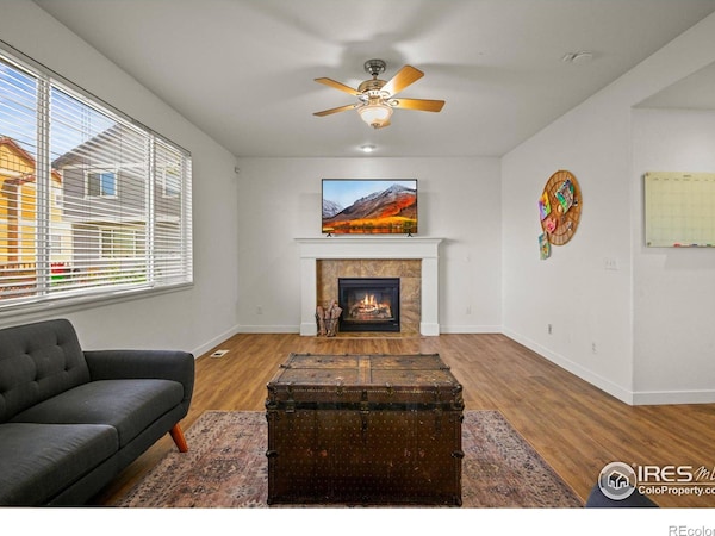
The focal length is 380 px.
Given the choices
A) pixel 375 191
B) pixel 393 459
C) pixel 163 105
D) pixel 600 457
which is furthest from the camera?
pixel 375 191

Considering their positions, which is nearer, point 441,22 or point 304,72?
point 441,22

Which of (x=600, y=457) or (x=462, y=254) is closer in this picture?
(x=600, y=457)

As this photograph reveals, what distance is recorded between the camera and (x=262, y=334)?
5638 millimetres

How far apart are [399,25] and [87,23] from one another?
1.99 metres

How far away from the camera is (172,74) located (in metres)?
3.09

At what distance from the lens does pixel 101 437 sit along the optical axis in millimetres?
1562

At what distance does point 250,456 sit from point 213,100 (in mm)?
3116

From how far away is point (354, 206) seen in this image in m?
5.60

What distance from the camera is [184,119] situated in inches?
159

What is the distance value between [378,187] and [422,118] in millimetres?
1650

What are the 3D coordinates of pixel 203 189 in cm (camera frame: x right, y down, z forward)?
(-184, -93, 454)

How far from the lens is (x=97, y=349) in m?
2.73

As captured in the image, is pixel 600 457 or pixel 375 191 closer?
pixel 600 457

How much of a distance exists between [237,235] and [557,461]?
491 cm

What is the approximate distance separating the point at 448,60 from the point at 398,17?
66 centimetres

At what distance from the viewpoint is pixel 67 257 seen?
8.31ft

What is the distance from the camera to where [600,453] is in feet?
7.20

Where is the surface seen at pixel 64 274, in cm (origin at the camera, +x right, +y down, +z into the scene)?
(-192, 4, 251)

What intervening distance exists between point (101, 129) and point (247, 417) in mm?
2392

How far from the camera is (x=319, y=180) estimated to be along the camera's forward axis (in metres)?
5.67

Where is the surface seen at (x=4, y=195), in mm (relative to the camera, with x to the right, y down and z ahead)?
(-1938, -396, 2101)

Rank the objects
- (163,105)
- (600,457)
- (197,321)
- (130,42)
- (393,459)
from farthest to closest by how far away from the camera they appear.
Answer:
(197,321) > (163,105) > (130,42) > (600,457) > (393,459)
